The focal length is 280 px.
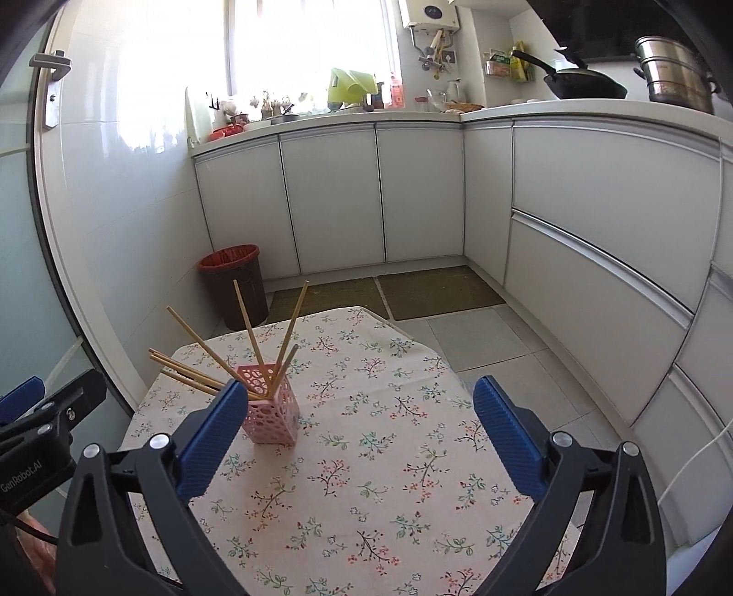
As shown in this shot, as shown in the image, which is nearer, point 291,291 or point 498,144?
point 498,144

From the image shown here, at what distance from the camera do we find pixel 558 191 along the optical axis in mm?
604

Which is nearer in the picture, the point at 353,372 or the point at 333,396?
the point at 333,396

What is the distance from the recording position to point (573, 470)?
4.8 centimetres

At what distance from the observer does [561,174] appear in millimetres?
568

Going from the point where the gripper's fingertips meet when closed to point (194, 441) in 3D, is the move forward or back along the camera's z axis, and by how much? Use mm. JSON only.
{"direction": "back", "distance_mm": 62}

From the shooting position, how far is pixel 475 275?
1.303m

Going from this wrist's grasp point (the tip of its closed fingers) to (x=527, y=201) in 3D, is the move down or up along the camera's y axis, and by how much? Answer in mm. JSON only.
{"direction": "up", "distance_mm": 367}

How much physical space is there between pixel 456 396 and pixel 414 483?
0.160 m

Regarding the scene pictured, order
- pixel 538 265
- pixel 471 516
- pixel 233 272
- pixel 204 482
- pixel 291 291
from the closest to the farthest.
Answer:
pixel 204 482, pixel 471 516, pixel 538 265, pixel 233 272, pixel 291 291

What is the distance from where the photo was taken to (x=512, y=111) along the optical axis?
2.133 feet

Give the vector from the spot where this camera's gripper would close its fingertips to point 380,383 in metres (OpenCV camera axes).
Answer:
(0.031, 0.095, 0.323)

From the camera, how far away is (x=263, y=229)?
1.173 m

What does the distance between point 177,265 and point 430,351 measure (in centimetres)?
89.7

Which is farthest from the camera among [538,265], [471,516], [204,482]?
[538,265]

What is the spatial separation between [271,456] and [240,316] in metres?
0.834

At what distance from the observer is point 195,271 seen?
100.4 cm

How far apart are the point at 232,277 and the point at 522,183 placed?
1.070 m

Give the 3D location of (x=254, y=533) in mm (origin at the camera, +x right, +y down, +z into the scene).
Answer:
(-128, 276, 236)

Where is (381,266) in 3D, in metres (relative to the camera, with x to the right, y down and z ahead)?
(0.096, -0.179, 1.347)

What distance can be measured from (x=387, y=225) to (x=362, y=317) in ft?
2.454

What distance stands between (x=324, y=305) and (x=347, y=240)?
312mm

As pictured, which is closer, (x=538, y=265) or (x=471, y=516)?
(x=471, y=516)

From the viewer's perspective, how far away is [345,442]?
1.175 ft

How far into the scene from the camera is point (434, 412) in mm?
387

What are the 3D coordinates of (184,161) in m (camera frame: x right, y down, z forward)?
(-0.733, -0.590, 0.892)

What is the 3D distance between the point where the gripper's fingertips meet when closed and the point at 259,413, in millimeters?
249
